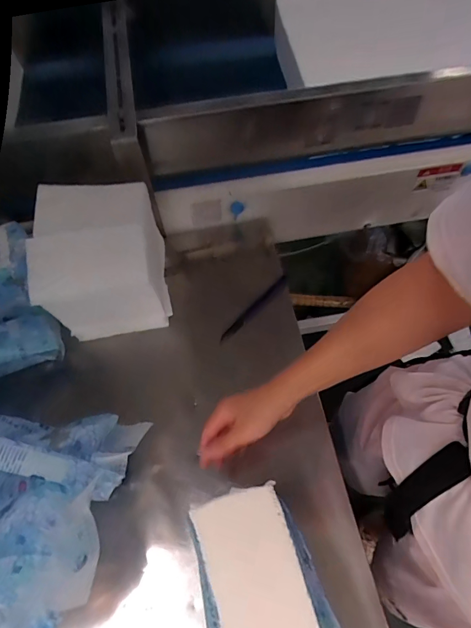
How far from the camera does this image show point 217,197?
664 mm

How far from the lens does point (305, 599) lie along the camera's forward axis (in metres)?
0.357

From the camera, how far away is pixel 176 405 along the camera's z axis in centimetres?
63.0

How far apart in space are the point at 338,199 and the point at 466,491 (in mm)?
551

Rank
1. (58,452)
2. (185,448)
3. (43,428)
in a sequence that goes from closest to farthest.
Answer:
(58,452), (43,428), (185,448)

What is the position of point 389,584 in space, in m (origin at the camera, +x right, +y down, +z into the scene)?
(0.260, 0.456, 0.646)

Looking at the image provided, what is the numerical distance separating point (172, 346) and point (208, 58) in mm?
651

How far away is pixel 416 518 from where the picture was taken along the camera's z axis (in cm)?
43.0

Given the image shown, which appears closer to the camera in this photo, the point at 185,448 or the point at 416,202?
the point at 185,448

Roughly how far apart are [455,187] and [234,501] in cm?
76.4

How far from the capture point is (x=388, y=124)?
0.687 metres

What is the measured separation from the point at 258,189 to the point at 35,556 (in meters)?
0.604

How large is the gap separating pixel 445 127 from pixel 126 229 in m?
0.643

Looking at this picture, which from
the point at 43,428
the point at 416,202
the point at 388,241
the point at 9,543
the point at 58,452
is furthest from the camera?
the point at 388,241

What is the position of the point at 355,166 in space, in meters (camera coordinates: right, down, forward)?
(0.220, -0.270, 0.704)

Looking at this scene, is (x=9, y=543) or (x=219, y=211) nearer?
(x=9, y=543)

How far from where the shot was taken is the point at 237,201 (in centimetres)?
68.3

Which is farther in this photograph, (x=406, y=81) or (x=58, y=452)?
(x=406, y=81)

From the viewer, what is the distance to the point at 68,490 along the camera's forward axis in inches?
17.67

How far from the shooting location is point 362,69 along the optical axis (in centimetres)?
57.0

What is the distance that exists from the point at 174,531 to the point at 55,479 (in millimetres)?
177

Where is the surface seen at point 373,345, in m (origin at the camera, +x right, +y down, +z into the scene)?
(0.137, 0.031, 0.381)

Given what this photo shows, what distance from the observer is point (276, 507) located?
1.279 ft
